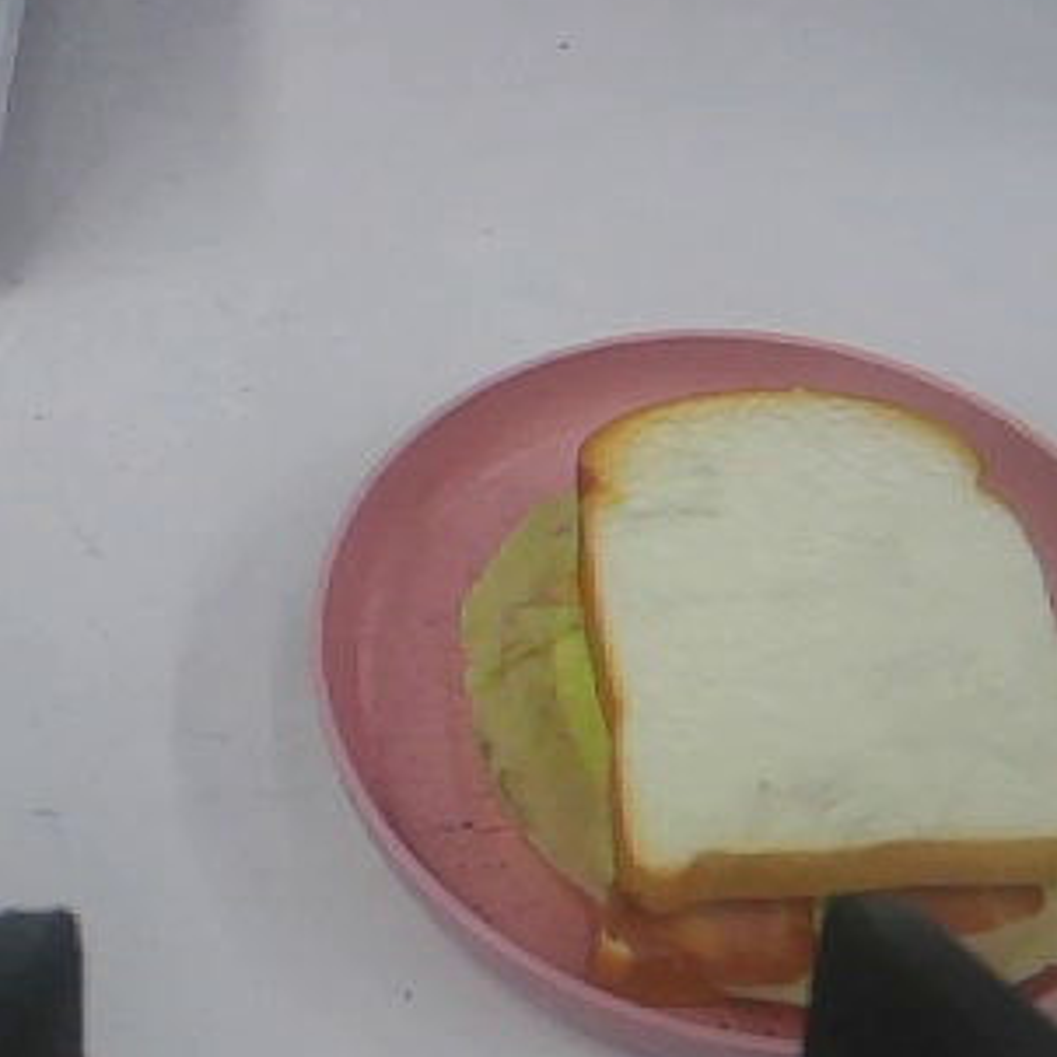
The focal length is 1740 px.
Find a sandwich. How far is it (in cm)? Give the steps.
Position in the image: (831, 649)
Opposite edges: (532, 844), (1046, 588)
Size in pixels = √((1046 - 532)² + (844 - 588)²) = 574 px
Real size ≈ 12.7 cm
Depth = focal length · real size / size in pixels = 1740 · 12.7 / 574 = 38.5 cm
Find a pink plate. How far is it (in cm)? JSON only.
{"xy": [414, 554], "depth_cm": 44.5}
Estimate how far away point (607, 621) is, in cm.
38.1
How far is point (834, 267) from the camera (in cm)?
54.0
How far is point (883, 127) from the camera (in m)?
0.59
